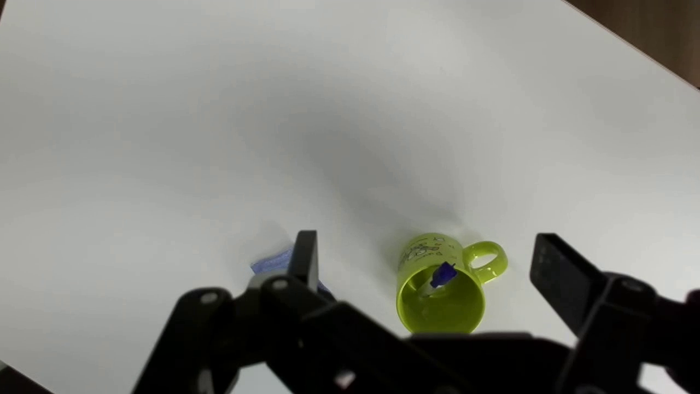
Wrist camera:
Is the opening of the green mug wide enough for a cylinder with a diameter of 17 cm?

No.

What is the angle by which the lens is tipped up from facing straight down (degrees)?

16°.

